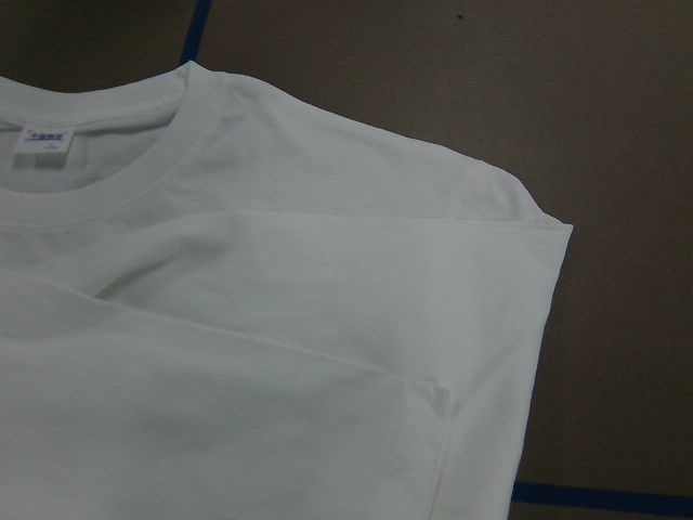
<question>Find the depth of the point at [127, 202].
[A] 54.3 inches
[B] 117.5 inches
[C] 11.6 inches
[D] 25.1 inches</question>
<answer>C</answer>
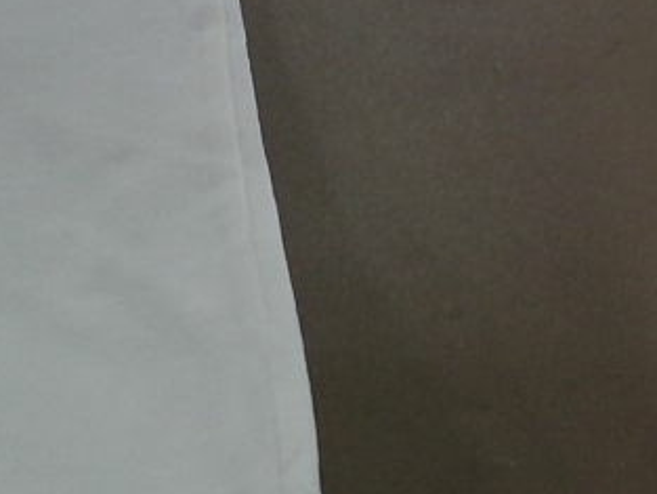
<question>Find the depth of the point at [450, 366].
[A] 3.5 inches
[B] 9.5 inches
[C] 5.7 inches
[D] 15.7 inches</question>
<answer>B</answer>
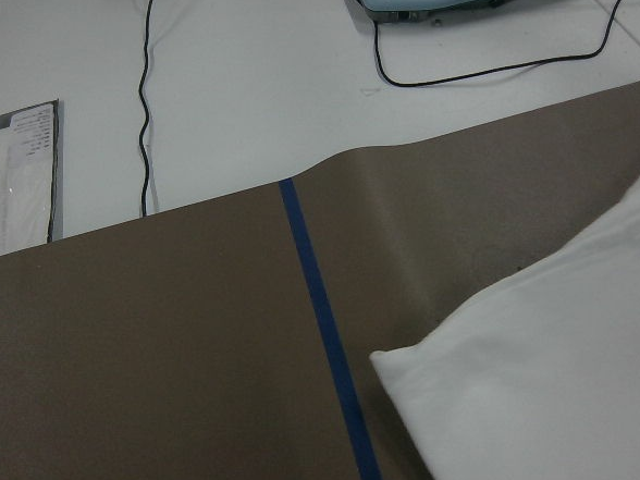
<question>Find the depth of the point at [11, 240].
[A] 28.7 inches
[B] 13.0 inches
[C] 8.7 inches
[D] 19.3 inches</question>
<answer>D</answer>
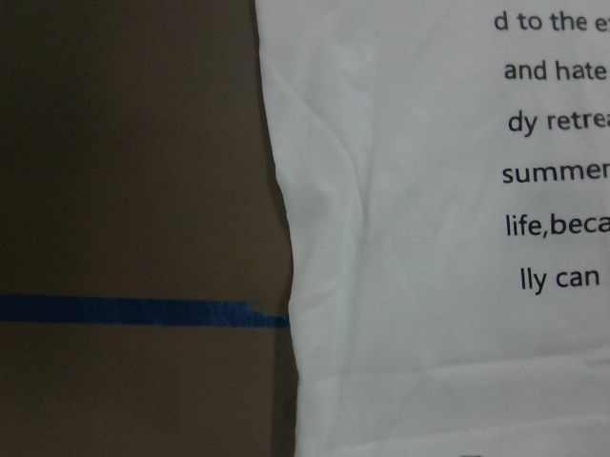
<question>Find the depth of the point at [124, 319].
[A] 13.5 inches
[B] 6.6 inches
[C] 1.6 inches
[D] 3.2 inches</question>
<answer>B</answer>
